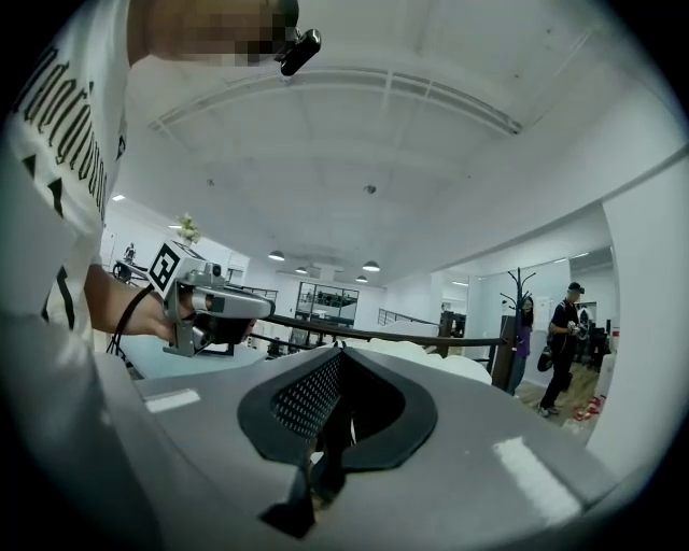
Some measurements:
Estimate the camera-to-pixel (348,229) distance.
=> around 4.94 meters
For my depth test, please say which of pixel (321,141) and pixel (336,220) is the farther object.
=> pixel (336,220)
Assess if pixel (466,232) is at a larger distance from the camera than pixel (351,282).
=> no
